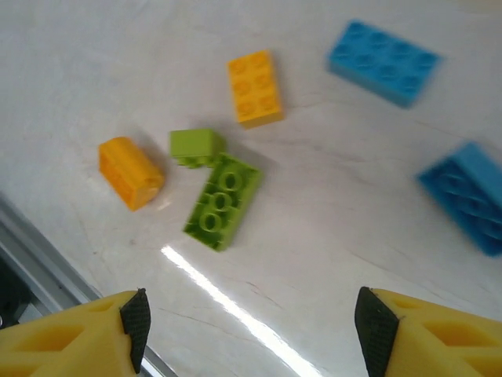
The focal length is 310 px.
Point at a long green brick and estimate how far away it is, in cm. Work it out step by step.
Pixel: (232, 184)
Opposite edges: (203, 243), (242, 162)
Size in pixels = sqrt((242 - 203)^2 + (243 - 162)^2) = 90 px
Physical size ≈ 6.3 cm
Depth = focal length * physical size / size in pixels = 310 * 6.3 / 90 = 21.7 cm
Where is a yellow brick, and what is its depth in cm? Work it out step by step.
Pixel: (256, 98)
Opposite edges: (247, 56), (262, 124)
Size in pixels = sqrt((262 - 247)^2 + (124 - 56)^2) = 70 px
Physical size ≈ 5.0 cm
Depth = focal length * physical size / size in pixels = 310 * 5.0 / 70 = 22.1 cm
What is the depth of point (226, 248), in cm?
23.3
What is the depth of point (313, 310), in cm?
21.4
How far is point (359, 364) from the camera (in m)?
0.203
